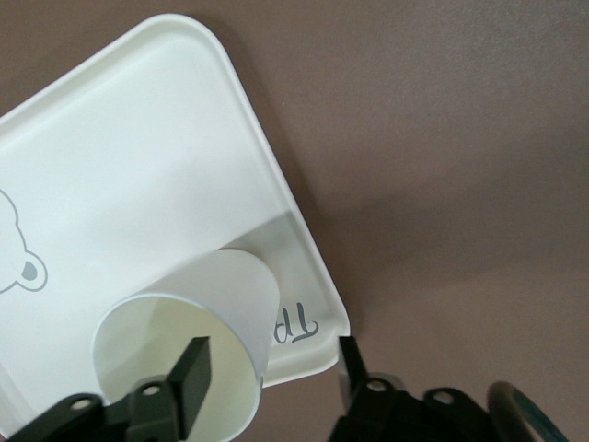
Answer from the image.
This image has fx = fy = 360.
In terms of distance to the camera, which is greater: the spot seen at 225,291 or pixel 491,173? pixel 491,173
What's the camera's distance to pixel 362,263? 21.1 centimetres
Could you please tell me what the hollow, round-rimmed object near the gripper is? A cup.
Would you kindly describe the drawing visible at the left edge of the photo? It is a grey outline of part of an animal's head with a rounded ear, like a bear's.
What distance separates pixel 247,74 from the camera? 19.4 centimetres
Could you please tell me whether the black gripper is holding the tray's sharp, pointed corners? No, the tray's corners are rounded.
